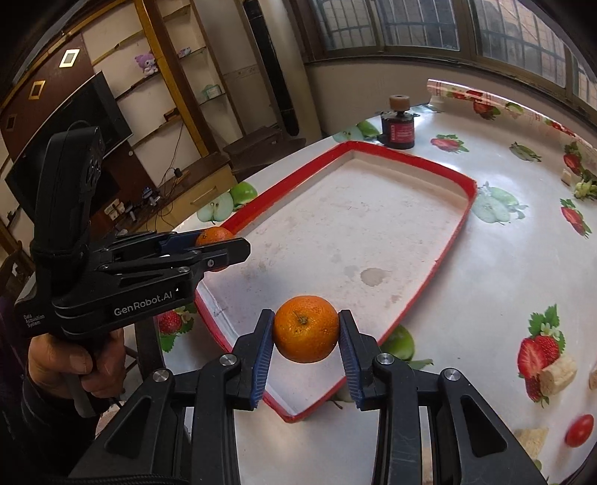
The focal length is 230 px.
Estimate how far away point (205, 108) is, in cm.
149.9
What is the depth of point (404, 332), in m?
0.161
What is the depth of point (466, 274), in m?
0.173
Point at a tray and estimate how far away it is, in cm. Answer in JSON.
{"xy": [357, 230], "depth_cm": 23.7}
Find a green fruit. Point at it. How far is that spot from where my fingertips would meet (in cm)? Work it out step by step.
Where the fingertips would meet: at (306, 320), depth: about 12.9 cm
Green fruit: at (243, 192), depth: about 31.9 cm
Ahead = object depth - fingertip depth = 31.9 - 12.9 = 19.0 cm
Right of the fingertips: about -9.0 cm
Down from the fingertips: about -13.1 cm
Distance = sqrt(ahead^2 + right^2 + down^2) = sqrt(19.0^2 + (-9.0)^2 + (-13.1)^2) = 24.8 cm
